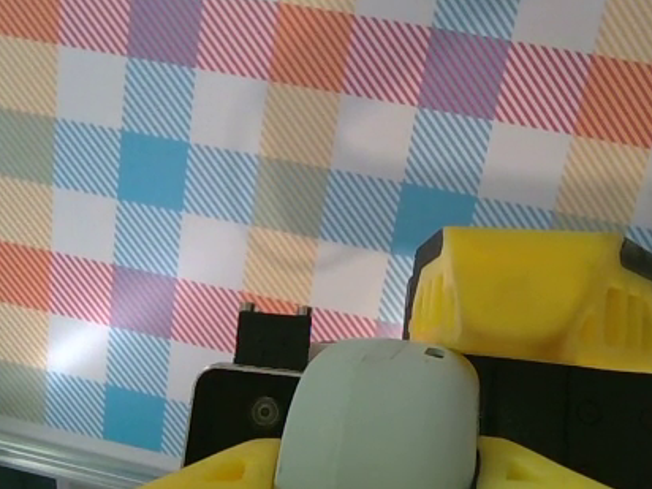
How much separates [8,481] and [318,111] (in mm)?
2167

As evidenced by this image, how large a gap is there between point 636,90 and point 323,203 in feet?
1.22

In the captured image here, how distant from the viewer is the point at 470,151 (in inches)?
27.44

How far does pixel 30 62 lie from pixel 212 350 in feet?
1.39

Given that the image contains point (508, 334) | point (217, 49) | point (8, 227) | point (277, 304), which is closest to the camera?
point (508, 334)

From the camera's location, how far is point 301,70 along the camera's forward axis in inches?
28.06

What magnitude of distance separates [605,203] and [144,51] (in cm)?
56.2

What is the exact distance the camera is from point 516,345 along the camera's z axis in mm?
96

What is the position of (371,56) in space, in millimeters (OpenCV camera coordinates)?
(51, -211, 694)

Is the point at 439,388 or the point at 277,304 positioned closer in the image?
the point at 439,388

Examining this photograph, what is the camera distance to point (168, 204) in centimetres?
78.7

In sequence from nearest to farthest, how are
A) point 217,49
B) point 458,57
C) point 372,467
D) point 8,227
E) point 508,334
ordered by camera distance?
point 372,467 < point 508,334 < point 458,57 < point 217,49 < point 8,227

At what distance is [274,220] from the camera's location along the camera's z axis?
0.76 meters

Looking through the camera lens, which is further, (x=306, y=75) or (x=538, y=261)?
(x=306, y=75)

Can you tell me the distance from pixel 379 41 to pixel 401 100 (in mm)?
69

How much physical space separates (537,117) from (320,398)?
2.156 ft

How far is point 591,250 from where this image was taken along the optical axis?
107 millimetres

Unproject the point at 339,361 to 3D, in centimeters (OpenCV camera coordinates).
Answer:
(0.2, 1.6, 8.7)

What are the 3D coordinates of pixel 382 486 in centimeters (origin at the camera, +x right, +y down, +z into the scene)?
(0.7, 2.9, 7.3)

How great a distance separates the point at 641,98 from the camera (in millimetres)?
650

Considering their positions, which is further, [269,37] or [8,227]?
[8,227]

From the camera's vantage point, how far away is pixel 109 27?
745 mm

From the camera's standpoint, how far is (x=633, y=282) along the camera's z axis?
0.12 meters
